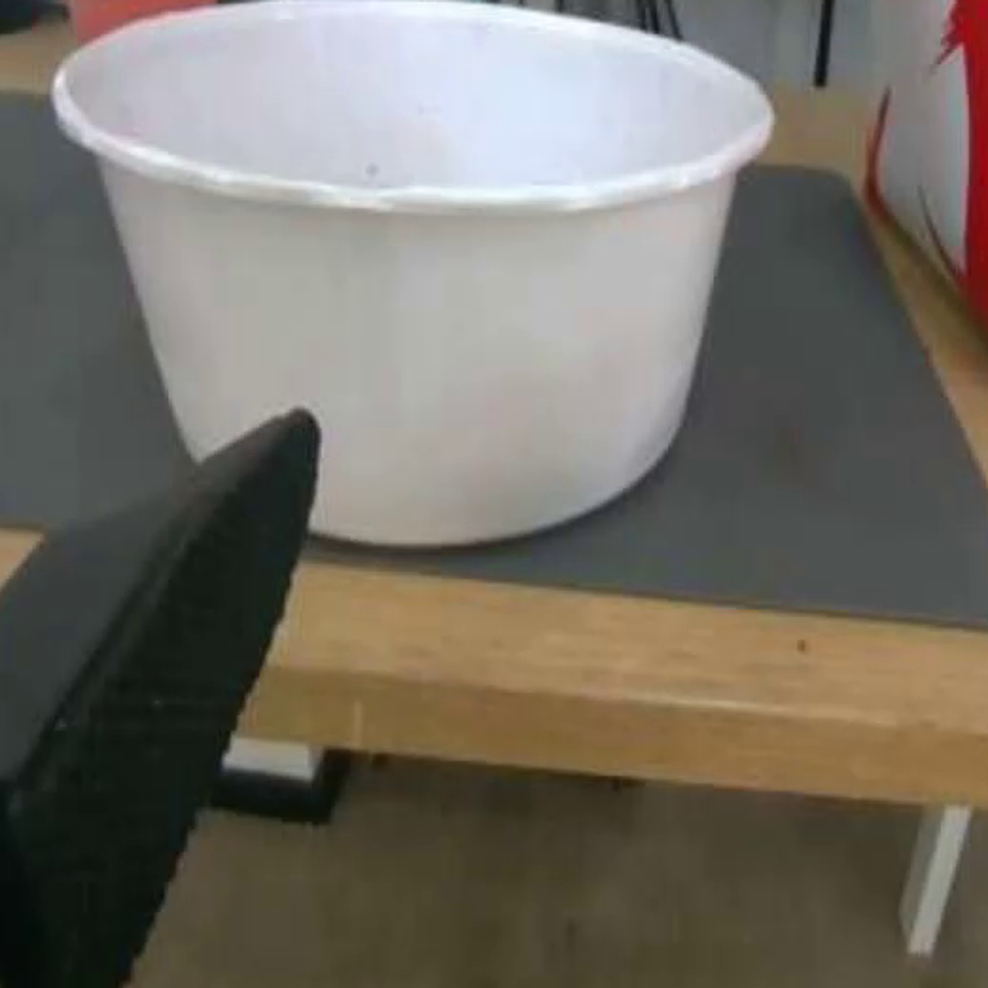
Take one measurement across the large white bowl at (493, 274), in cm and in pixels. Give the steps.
True size ≈ 17.1 cm
Opposite edges: (128, 265), (711, 280)
Apparent size = sqrt((711 - 128)^2 + (280 - 265)^2) = 583 px
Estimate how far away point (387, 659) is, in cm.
24.7
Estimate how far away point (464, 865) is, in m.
1.23
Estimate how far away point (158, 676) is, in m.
0.08
